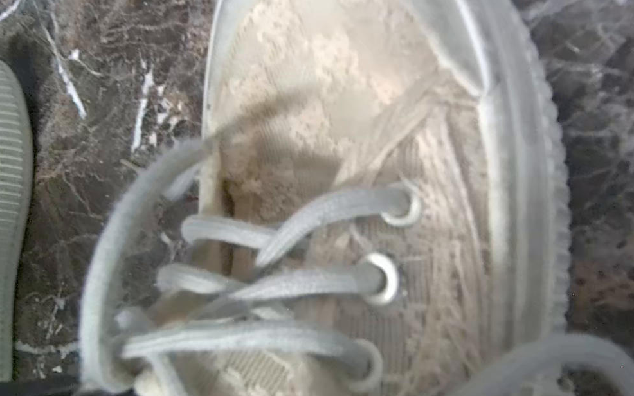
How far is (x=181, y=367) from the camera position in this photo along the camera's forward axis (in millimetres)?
84

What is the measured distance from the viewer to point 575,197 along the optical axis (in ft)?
0.387

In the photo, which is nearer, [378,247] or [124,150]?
[378,247]

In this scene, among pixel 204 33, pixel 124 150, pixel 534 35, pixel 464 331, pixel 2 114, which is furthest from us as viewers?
pixel 2 114

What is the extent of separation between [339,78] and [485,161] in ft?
0.144

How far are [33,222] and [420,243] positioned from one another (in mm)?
273

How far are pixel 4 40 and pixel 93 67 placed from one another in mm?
131

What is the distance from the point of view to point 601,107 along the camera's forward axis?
0.390 ft

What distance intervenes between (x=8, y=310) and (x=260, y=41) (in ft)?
0.826

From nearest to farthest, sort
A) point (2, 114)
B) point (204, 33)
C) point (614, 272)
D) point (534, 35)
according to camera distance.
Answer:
point (614, 272)
point (534, 35)
point (204, 33)
point (2, 114)

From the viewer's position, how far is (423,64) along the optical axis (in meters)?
0.102

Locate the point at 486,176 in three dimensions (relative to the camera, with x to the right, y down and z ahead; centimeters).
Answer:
(3.5, -0.4, 9.1)

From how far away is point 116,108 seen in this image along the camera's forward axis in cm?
24.0

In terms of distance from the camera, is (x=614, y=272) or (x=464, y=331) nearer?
(x=464, y=331)

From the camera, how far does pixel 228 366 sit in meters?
0.083

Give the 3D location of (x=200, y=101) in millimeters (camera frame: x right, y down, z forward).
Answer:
(-54, -40, 204)

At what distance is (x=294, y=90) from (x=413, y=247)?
0.184 feet

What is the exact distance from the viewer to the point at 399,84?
0.106 meters

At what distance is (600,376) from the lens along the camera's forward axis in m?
0.108

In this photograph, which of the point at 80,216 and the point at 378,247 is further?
the point at 80,216

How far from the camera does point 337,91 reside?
117mm

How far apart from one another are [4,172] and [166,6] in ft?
0.461

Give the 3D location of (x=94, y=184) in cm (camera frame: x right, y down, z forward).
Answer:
(-12.4, -0.6, 24.2)
